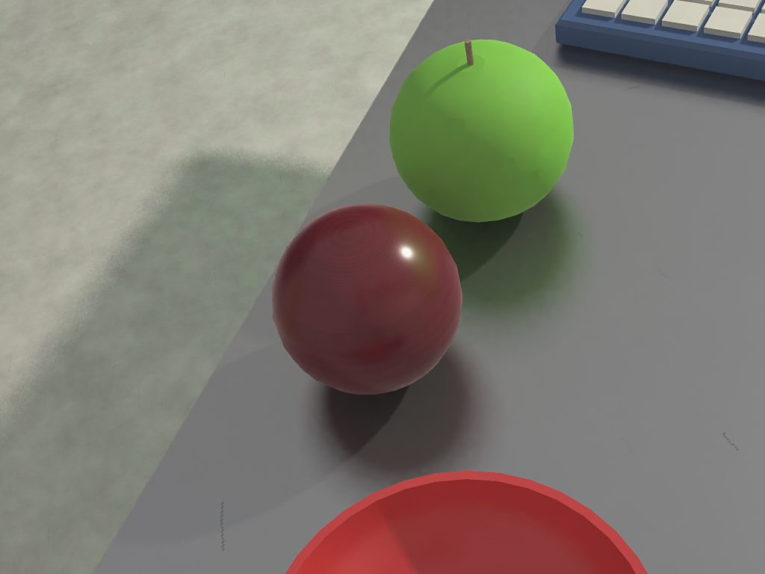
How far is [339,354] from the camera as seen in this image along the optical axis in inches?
13.82

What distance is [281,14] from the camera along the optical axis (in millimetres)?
1782

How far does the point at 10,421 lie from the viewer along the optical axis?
130.3 centimetres

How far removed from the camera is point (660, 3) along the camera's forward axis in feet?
1.598

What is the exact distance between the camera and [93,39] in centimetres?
183.4

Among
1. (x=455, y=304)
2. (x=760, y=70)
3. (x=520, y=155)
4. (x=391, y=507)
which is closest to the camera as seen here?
(x=391, y=507)

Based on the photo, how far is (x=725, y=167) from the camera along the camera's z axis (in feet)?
1.430

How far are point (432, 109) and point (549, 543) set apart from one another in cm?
16.3

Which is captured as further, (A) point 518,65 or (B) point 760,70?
(B) point 760,70

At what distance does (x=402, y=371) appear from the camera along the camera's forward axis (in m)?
0.358

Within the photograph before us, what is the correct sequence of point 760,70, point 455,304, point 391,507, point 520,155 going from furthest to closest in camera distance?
point 760,70
point 520,155
point 455,304
point 391,507

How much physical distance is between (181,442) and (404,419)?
0.083m

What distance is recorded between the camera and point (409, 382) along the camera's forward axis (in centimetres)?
36.9

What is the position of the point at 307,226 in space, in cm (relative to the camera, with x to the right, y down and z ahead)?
(-2.6, -2.1, 36.9)

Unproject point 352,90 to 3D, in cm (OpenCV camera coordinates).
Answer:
(-4.5, -29.3, 161.2)

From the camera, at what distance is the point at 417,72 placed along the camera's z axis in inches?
16.26

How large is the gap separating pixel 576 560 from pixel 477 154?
5.92 inches

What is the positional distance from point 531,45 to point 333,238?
20.5 centimetres

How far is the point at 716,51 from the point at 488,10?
121 mm

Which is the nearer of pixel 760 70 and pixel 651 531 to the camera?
pixel 651 531

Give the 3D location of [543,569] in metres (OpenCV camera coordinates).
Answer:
(0.049, 0.085, 0.326)

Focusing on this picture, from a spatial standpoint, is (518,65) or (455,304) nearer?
(455,304)

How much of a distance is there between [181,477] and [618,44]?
0.273m
